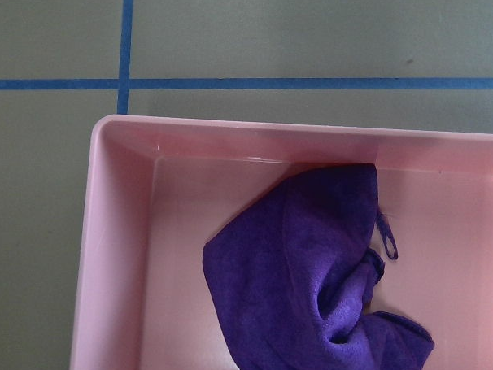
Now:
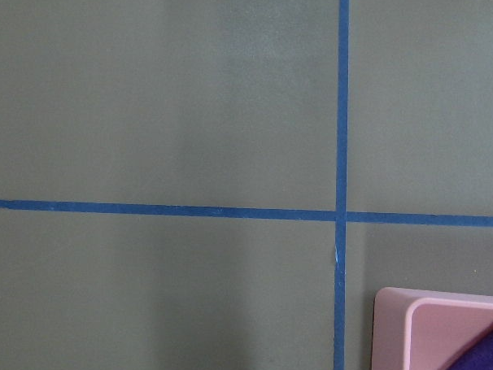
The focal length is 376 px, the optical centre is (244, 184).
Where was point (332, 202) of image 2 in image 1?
[115, 69]
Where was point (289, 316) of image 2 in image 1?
[69, 187]
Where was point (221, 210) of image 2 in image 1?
[5, 82]
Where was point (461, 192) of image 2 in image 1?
[248, 54]
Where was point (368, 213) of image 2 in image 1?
[152, 79]
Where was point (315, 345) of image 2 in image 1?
hidden
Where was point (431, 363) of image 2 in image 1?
[208, 229]
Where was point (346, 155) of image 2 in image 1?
[131, 21]
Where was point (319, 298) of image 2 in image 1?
hidden
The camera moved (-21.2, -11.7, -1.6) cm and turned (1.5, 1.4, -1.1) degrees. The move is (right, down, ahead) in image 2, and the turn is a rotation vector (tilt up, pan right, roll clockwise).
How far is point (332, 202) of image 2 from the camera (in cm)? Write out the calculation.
Match in image 1: (115, 69)
Lens distortion: small
Without the rotation = (115, 69) rotated by (-1.5, -1.4, 1.1) degrees = (108, 76)
Parallax in x = 108 − 332 = -224 px
Pixels from centre = 108 − 244 = -136 px
Depth = (focal length × move right − pixels from centre × move ahead) ÷ parallax = (376 × (-21.2) − (-136) × (-1.6)) ÷ (-224) = (-7971.2 − 217.6) ÷ (-224) = -8188.8 ÷ (-224) = 36.6 cm
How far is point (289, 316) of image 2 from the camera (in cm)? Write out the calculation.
Match in image 1: (69, 187)
Lens distortion: small
Without the rotation = (69, 187) rotated by (-1.5, -1.4, 1.1) degrees = (57, 193)
Parallax in x = 57 − 289 = -232 px
Pixels from centre = 57 − 244 = -187 px
Depth = (focal length × move right − pixels from centre × move ahead) ÷ parallax = (376 × (-21.2) − (-187) × (-1.6)) ÷ (-232) = (-7971.2 − 299.2) ÷ (-232) = -8270.4 ÷ (-232) = 35.6 cm
